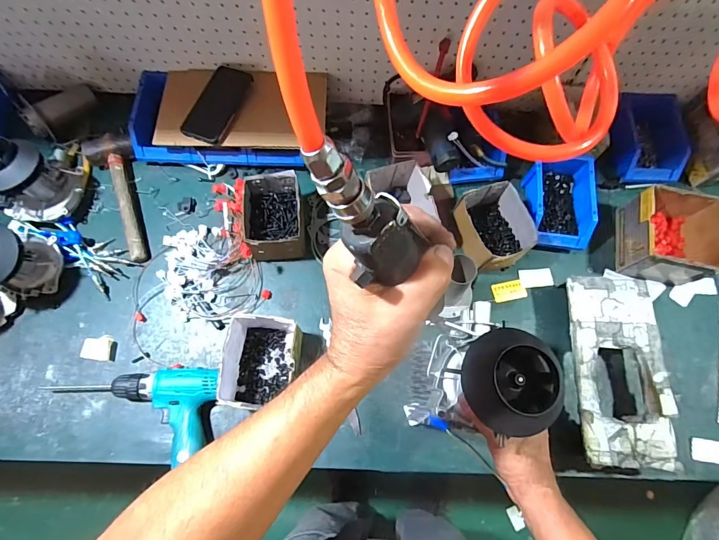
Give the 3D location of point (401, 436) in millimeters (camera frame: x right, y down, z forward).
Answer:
(73, 289, 672)

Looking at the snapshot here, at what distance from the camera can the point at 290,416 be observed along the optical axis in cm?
27.9

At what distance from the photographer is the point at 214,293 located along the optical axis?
735mm

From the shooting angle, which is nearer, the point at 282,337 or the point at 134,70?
the point at 282,337

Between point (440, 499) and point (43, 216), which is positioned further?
point (440, 499)

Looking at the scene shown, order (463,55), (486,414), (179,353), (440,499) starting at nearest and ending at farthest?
(463,55), (486,414), (179,353), (440,499)

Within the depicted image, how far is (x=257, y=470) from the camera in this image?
27.2cm

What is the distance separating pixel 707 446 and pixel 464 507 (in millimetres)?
762

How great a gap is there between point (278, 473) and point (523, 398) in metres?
0.255

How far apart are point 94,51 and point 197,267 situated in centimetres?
48.4

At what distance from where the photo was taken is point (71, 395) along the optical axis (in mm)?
680

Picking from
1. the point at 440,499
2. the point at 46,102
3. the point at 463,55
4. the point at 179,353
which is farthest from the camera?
the point at 440,499

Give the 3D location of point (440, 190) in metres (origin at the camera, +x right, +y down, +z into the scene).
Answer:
(0.171, -0.168, 0.816)

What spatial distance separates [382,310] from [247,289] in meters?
0.531

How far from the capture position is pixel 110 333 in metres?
0.716

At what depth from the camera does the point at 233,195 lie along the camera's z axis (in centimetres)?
79.1

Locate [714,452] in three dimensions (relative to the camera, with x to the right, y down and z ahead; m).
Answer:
(0.622, 0.320, 0.677)

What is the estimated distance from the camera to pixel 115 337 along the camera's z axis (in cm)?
71.4

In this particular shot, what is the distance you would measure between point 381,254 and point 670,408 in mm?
681

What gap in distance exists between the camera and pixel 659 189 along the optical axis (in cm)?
73.5

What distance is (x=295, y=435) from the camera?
0.906 feet

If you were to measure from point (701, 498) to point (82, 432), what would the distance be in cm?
179.4
